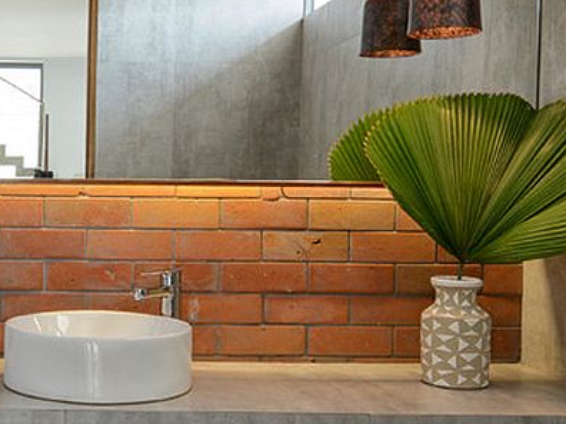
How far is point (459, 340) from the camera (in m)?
2.541
